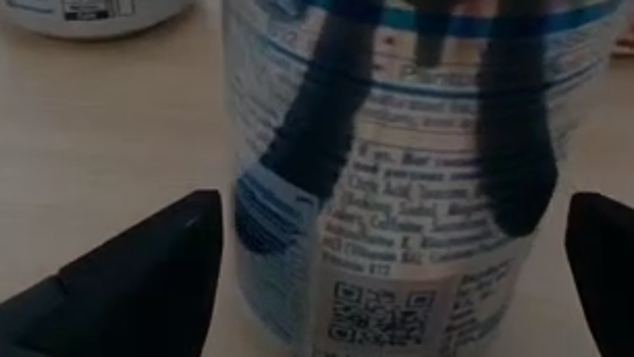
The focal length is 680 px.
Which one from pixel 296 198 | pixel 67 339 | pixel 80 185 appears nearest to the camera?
pixel 67 339

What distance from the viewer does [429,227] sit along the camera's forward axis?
0.085 m

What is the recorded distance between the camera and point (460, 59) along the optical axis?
0.221ft

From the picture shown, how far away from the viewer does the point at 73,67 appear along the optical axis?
0.590 feet

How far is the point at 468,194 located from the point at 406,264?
0.047 feet

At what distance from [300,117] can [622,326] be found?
0.052 m

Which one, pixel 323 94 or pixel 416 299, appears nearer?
pixel 323 94

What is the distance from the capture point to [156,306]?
0.080 meters

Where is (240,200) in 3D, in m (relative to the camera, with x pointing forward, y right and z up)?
(0.100, -0.011, -0.003)

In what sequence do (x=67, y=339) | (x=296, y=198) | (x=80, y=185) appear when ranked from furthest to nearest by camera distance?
(x=80, y=185) > (x=296, y=198) > (x=67, y=339)

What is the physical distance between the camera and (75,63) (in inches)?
7.14

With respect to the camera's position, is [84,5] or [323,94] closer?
[323,94]

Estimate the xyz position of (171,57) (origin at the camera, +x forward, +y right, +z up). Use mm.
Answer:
(185, -40, 34)

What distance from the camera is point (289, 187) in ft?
0.287

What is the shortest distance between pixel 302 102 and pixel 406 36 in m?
0.016

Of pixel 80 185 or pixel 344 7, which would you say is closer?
pixel 344 7

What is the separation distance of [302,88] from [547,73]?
0.027m

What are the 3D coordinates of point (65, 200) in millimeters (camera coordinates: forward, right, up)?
(148, -54, -4)

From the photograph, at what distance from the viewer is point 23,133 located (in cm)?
16.2

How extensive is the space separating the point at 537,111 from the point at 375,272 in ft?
0.103

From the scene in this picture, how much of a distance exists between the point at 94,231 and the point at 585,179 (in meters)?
0.112

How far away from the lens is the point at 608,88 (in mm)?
186

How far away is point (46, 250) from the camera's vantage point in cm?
13.9
